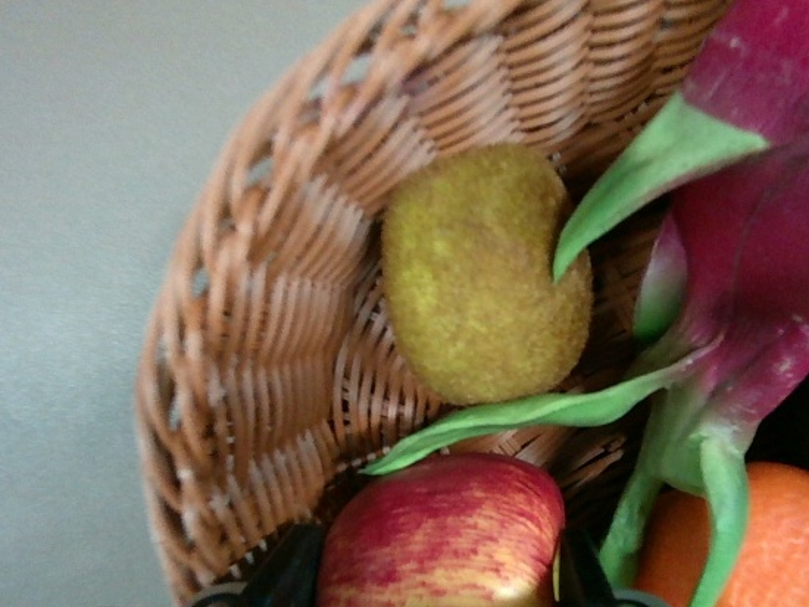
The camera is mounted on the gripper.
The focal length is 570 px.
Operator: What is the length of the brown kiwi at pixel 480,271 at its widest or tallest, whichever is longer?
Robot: 62 millimeters
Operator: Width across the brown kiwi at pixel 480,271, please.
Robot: 43 millimeters
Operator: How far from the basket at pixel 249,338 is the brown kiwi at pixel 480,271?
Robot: 57 millimeters
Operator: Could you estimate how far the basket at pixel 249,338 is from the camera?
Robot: 135 millimeters
